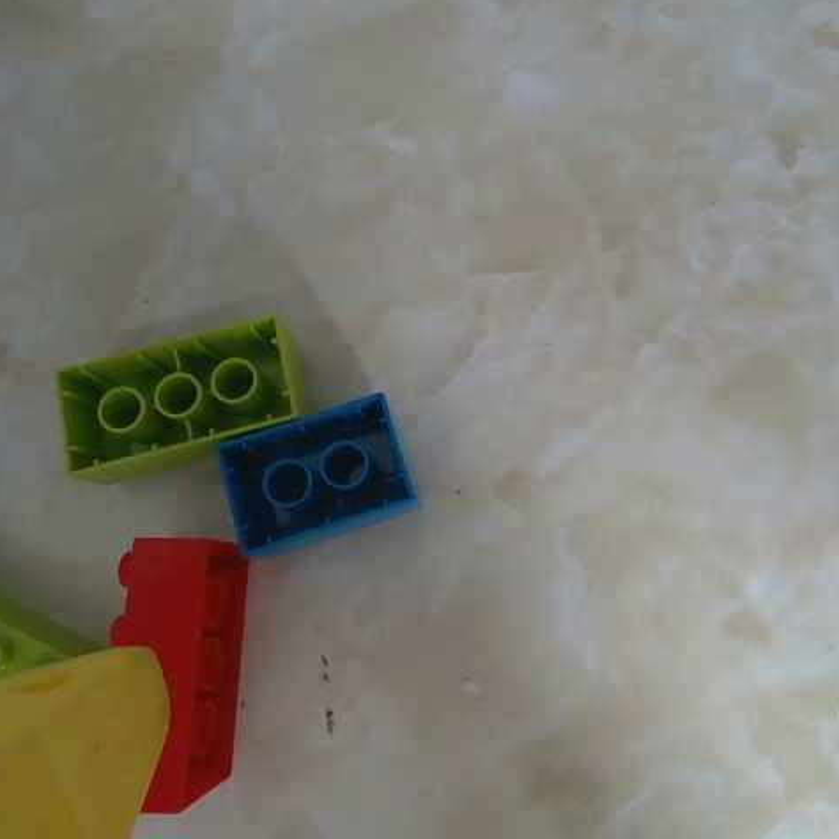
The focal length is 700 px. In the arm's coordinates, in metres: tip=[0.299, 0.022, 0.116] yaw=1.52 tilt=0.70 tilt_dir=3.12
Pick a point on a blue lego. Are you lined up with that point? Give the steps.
Blue lego: at (315, 477)
Going straight down, the gripper lands at: (514, 638)
Offset right in the image ≈ -0.054 m
Offset up in the image ≈ 0.043 m
Image right, in the arm's axes = (cos(yaw), sin(yaw)) = (cos(1.52), sin(1.52)) = (0.051, 0.999)
Image up, in the arm's axes = (-sin(yaw), cos(yaw)) = (-0.999, 0.051)
Move = offset right · image right + offset up · image up = -0.054 · (0.051, 0.999) + 0.043 · (-0.999, 0.051) = (-0.046, -0.052) m
Target = tip + move = (0.299, 0.022) + (-0.046, -0.052) = (0.253, -0.030) m
Length of the move = √((-0.046)² + (-0.052)²) = 0.069 m
Lined up (within 0.02 m)? 0.069 ≥ 0.02, so no
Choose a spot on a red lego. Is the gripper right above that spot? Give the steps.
Red lego: at (186, 583)
Going straight down, the gripper lands at: (514, 638)
Offset right in the image ≈ -0.081 m
Offset up in the image ≈ 0.015 m
Image right, in the arm's axes = (cos(yaw), sin(yaw)) = (cos(1.52), sin(1.52)) = (0.051, 0.999)
Image up, in the arm's axes = (-sin(yaw), cos(yaw)) = (-0.999, 0.051)
Move = offset right · image right + offset up · image up = -0.081 · (0.051, 0.999) + 0.015 · (-0.999, 0.051) = (-0.019, -0.080) m
Target = tip + move = (0.299, 0.022) + (-0.019, -0.080) = (0.280, -0.058) m
Length of the move = √((-0.019)² + (-0.080)²) = 0.082 m
Lined up (within 0.02 m)? 0.082 ≥ 0.02, so no
